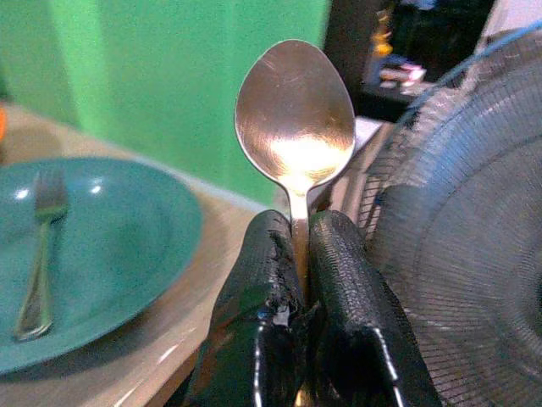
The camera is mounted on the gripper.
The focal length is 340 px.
1. What's the distance to the spoon near (x=295, y=114) from the camera position?
a. 9.9 inches
b. 4.9 inches
c. 3.5 inches
d. 7.0 inches
b
2. Which is further into the scene, pixel (x=323, y=58) or pixel (x=478, y=218)?
a. pixel (x=478, y=218)
b. pixel (x=323, y=58)
a
3. In this picture, how far from the camera is pixel (x=89, y=365)?
a. 18.0 inches
b. 11.8 inches
c. 5.0 inches
d. 7.7 inches
d
